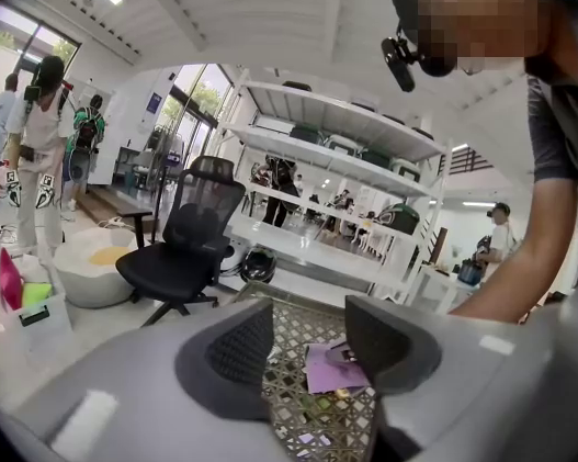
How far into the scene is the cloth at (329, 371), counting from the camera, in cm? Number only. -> 29.7
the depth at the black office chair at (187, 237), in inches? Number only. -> 41.7
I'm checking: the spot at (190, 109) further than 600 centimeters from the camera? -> no
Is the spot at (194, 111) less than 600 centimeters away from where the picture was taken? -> yes
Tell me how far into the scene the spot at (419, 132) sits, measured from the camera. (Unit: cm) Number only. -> 113.0
